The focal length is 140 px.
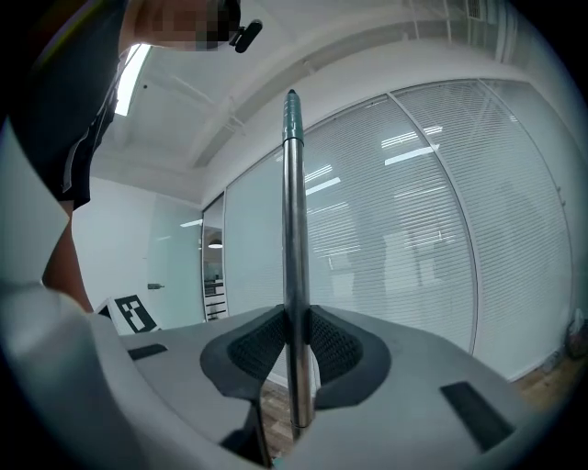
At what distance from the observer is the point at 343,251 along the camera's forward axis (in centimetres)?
77.1

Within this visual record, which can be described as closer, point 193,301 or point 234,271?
point 234,271

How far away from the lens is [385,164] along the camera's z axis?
2.236ft

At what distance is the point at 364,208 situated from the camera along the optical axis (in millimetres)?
733

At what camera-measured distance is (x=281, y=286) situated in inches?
37.69

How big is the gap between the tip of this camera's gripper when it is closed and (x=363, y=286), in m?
0.72

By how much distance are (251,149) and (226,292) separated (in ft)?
5.48

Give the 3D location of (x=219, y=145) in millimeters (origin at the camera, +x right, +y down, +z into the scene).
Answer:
(-1344, -1571, 1988)

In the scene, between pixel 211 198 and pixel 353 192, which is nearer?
pixel 353 192

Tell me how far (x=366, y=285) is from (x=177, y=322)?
7.700ft

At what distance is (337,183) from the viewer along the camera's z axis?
842 millimetres

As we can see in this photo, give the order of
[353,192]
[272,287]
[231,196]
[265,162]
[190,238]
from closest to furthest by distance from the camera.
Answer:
1. [353,192]
2. [272,287]
3. [265,162]
4. [231,196]
5. [190,238]

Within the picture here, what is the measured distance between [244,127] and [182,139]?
3.619 feet

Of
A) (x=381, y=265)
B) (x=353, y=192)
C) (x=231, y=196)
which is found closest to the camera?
(x=381, y=265)

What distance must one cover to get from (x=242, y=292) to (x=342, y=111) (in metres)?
1.79

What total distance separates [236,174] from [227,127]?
0.99 m

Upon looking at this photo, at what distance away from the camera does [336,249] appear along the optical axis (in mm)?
792

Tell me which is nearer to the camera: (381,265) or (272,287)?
(381,265)

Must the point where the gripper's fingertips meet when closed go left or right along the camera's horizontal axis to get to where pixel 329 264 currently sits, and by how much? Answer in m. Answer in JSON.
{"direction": "right", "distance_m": 0.203}

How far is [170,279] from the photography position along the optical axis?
148.9cm

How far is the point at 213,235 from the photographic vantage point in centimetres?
186.2

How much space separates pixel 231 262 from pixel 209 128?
2.04m

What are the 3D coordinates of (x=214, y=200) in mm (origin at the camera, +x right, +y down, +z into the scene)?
(-1228, -525, 1880)

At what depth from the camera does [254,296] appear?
1.09 m

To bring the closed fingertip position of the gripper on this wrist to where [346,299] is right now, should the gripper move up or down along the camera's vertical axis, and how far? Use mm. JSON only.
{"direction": "down", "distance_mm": 308}

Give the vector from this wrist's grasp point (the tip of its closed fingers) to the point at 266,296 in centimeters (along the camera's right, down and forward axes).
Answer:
(-22.2, 42.7, 91.2)

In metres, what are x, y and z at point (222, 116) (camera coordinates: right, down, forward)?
(-1.043, -1.698, 1.472)
